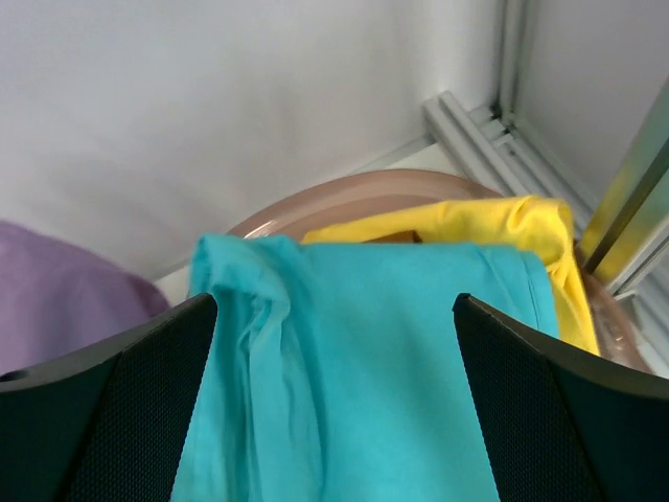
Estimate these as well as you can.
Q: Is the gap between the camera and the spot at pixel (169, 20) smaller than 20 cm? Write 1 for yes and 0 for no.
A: 0
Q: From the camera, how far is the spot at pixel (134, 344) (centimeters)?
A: Approximately 9.6 cm
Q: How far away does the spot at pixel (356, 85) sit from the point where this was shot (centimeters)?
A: Approximately 45.9 cm
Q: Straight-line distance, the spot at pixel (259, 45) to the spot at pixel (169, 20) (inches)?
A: Approximately 3.1 in
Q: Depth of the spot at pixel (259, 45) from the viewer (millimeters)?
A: Approximately 380 mm
